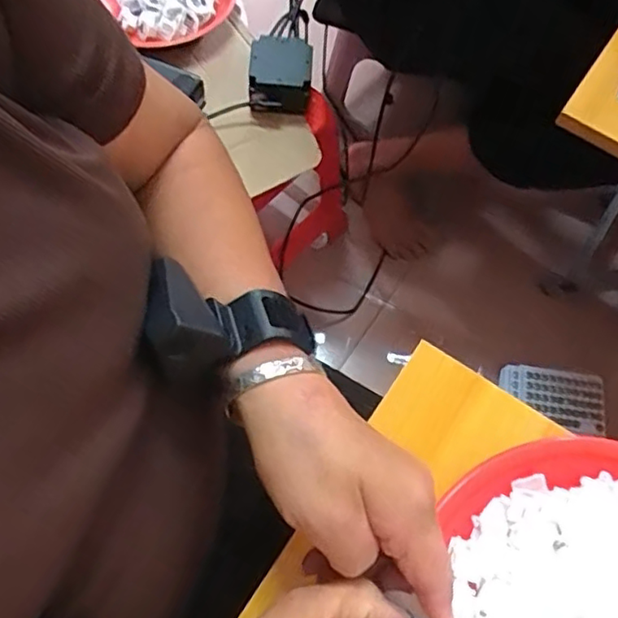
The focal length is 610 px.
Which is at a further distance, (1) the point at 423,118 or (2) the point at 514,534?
(1) the point at 423,118

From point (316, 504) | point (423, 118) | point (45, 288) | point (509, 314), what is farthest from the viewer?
point (509, 314)

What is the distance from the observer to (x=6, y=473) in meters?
0.21

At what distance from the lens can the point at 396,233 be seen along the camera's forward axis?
3.220 ft

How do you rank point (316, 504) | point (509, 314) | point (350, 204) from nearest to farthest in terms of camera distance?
point (316, 504) < point (350, 204) < point (509, 314)

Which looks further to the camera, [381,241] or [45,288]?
[381,241]

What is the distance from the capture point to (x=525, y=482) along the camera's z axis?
14.00 inches

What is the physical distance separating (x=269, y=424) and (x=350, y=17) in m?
0.64

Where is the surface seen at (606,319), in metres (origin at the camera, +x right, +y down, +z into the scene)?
(0.489, 0.017, 0.993)

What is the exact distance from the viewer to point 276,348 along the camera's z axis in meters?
0.29

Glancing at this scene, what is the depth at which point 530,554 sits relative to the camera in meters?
0.35

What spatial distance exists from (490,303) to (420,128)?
17.26 inches

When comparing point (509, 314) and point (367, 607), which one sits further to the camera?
point (509, 314)

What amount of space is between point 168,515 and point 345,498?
0.333ft

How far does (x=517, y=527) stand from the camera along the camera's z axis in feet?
1.16

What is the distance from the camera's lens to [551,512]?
14.02 inches

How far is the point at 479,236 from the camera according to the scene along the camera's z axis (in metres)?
1.07

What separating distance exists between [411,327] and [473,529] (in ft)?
2.11

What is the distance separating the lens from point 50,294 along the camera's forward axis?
0.23 meters

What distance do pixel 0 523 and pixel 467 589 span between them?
0.813 feet

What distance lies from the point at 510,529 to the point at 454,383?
9.7 centimetres

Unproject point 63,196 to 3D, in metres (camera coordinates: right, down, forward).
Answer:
(-0.094, -0.043, 0.239)

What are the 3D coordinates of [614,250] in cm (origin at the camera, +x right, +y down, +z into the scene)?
(54.0, -10.3, 107.2)
